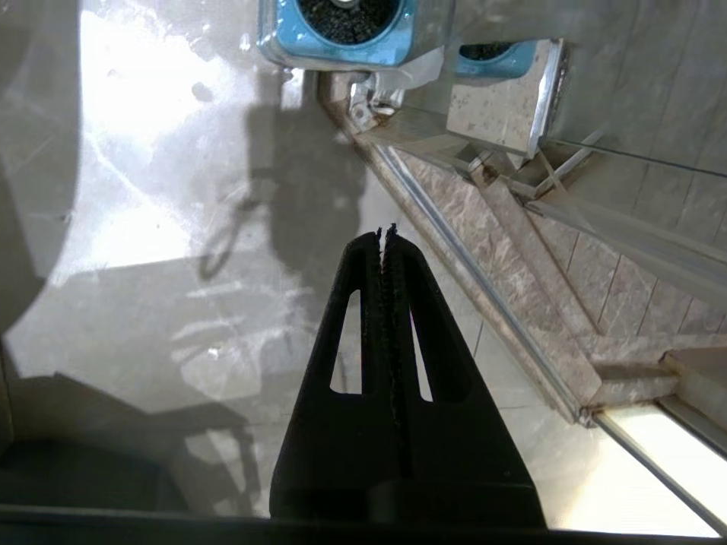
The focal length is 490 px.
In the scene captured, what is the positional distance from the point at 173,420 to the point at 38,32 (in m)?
0.459

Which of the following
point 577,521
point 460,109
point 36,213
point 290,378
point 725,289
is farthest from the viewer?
point 577,521

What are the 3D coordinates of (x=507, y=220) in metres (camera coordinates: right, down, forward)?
(0.174, -0.063, 0.617)

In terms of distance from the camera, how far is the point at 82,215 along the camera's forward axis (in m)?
0.499

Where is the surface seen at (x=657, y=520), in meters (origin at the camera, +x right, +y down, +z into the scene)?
(0.579, 0.491, 1.005)

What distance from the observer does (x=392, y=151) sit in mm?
523

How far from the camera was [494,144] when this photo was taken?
0.902ft

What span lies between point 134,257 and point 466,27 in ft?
1.359

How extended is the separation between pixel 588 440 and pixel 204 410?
64.3 cm

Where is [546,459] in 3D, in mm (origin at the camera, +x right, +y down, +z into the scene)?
(306, 316, 849)

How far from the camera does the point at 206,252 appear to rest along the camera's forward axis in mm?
553

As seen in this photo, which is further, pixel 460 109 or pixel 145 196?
pixel 145 196

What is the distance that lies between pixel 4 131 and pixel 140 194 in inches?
5.31

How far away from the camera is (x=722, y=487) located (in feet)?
2.197

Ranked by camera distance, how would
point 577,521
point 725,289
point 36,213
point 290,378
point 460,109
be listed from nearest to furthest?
1. point 725,289
2. point 460,109
3. point 36,213
4. point 290,378
5. point 577,521

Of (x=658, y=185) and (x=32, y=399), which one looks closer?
(x=658, y=185)

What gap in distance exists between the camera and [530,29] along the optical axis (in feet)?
0.810

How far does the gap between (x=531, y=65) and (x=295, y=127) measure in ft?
1.094

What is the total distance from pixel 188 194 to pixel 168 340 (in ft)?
0.594

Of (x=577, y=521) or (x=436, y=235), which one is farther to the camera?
(x=577, y=521)

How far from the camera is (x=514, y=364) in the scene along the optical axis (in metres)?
0.745

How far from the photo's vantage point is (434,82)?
0.348 metres

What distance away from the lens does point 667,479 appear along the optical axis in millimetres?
639
